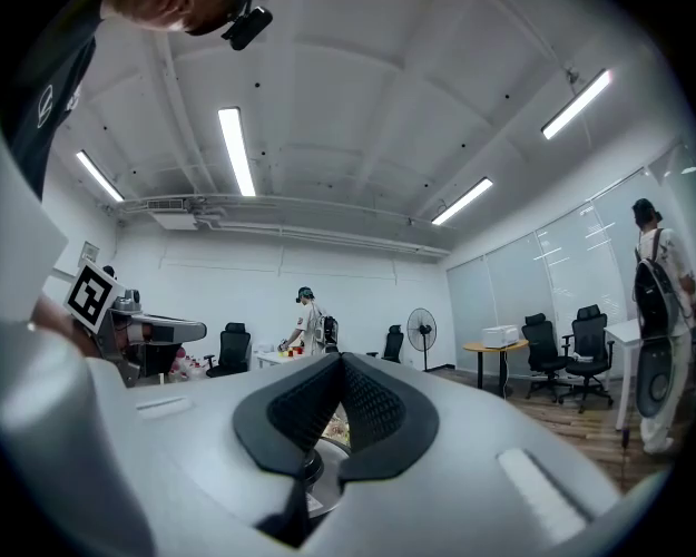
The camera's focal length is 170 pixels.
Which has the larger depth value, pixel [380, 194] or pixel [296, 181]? pixel [380, 194]
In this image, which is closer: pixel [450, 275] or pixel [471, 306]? pixel [471, 306]
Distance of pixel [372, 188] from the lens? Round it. ~3.4 m
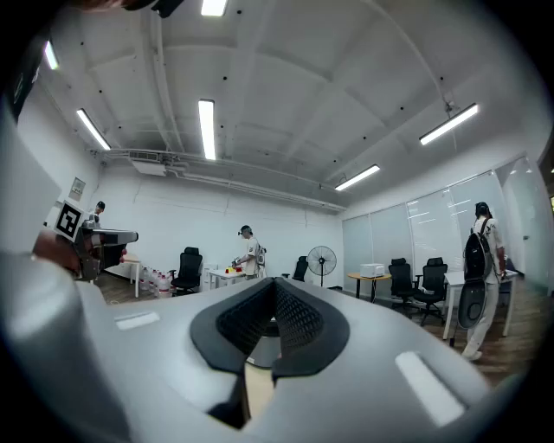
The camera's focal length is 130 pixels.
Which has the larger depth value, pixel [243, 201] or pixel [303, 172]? pixel [303, 172]
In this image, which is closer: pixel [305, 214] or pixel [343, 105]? pixel [343, 105]
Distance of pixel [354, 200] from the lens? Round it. ~4.2 m
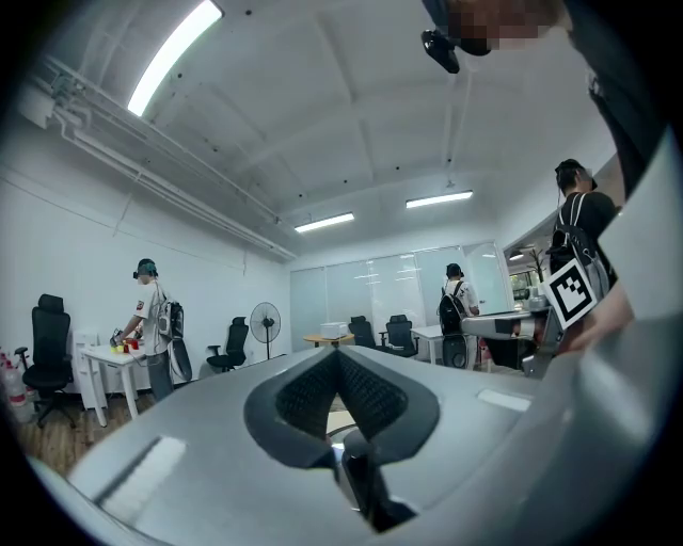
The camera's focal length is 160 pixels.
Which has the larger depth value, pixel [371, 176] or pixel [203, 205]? pixel [371, 176]
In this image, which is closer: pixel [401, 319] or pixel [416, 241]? pixel [401, 319]
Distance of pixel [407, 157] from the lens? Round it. ~2.7 m
